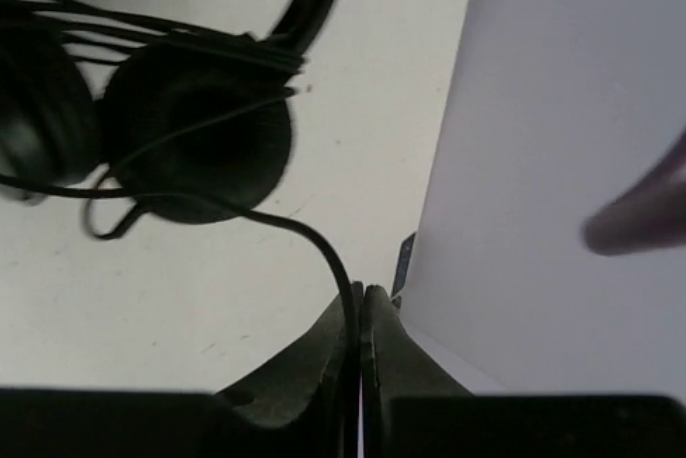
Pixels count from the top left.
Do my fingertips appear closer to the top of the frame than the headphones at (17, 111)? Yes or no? no
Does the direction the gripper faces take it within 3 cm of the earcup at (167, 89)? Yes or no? no
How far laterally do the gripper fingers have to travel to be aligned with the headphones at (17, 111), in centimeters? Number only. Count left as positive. 9.9
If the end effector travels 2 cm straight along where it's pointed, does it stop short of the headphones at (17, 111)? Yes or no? yes
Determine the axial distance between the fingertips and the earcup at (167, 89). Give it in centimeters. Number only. 7.3
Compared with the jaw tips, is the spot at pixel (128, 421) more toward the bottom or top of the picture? bottom
